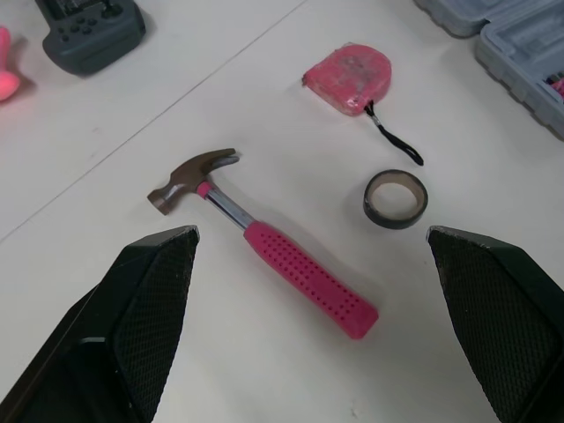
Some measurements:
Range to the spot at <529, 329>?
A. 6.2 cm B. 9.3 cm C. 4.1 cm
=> A
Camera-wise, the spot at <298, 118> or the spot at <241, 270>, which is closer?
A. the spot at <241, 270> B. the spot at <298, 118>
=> A
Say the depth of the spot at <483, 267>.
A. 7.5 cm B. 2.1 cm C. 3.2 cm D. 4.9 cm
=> A
